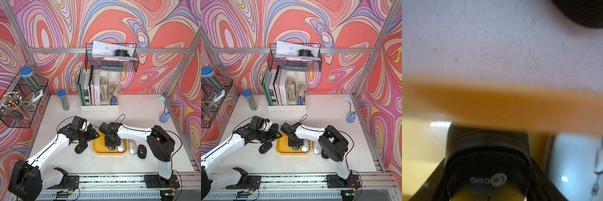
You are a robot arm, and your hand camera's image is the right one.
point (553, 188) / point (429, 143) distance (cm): 9.6
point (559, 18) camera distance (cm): 7.3
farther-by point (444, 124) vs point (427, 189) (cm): 2.7
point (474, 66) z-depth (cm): 7.8
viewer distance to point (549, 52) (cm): 7.9
